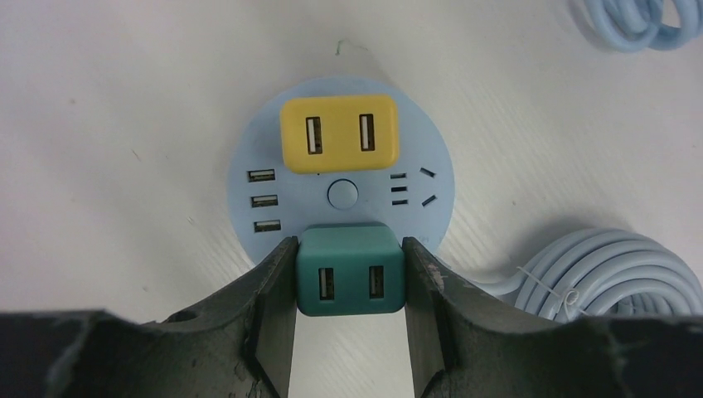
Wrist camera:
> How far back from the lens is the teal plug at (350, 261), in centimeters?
12.4 cm, roughly.
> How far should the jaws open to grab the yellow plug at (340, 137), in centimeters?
2.7 cm, roughly.
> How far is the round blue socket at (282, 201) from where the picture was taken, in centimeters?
Maybe 16.4 cm.
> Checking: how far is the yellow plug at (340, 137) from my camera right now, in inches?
The yellow plug at (340, 137) sits about 5.2 in away.
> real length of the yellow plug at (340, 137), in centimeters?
Estimated 4.3 cm.
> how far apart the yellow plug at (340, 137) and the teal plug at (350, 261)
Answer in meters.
Close to 0.046 m.
